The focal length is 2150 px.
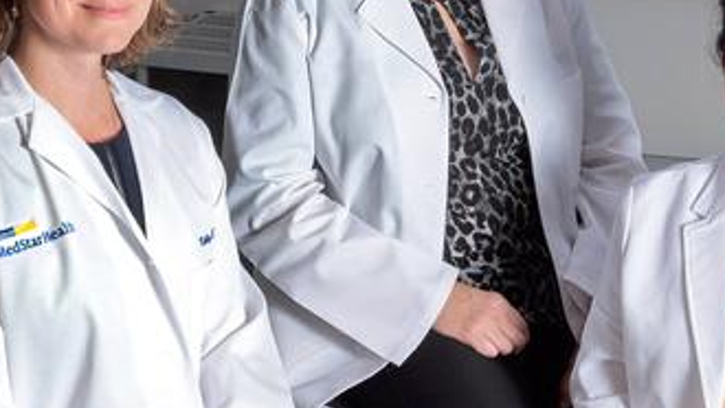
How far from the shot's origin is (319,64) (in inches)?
98.3

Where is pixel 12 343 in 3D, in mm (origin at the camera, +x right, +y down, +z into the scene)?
(-313, 125, 1939)

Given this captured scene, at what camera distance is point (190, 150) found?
2.15m

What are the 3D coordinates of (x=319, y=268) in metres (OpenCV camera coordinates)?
(-0.05, 0.07, 2.46)

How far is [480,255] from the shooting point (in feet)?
8.33

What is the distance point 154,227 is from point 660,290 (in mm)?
548

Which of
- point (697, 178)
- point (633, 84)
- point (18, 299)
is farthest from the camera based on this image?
point (633, 84)

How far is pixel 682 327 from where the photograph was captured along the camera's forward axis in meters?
2.20

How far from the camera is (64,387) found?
1961mm

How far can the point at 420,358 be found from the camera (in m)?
2.44

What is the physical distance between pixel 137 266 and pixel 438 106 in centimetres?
60

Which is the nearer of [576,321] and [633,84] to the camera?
[576,321]

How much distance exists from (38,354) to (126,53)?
0.35 meters

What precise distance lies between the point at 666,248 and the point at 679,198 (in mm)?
59

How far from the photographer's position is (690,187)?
2272 mm

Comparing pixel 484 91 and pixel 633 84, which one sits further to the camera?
pixel 633 84

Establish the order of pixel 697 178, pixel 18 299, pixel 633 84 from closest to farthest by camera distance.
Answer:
pixel 18 299
pixel 697 178
pixel 633 84

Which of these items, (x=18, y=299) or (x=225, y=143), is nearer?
(x=18, y=299)

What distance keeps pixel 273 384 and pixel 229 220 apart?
25 centimetres

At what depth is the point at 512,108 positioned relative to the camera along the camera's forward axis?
2577 millimetres

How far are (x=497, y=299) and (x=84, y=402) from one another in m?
0.65

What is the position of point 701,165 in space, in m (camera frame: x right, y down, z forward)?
(0.36, -0.04, 2.29)

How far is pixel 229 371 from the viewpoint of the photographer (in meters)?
2.14
